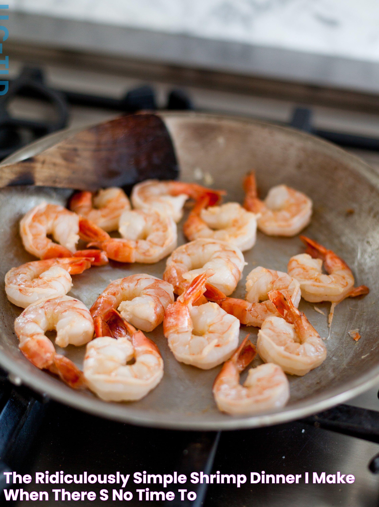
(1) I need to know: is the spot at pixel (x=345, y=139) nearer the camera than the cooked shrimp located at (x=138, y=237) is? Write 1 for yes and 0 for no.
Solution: 0
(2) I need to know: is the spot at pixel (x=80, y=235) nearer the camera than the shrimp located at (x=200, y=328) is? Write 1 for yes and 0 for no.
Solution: 0
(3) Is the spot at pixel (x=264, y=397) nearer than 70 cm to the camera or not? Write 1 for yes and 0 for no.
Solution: 1
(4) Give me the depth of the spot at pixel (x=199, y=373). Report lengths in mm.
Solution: approximately 451 mm
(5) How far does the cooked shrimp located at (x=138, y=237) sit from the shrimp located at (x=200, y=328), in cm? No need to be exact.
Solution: approximately 11 cm
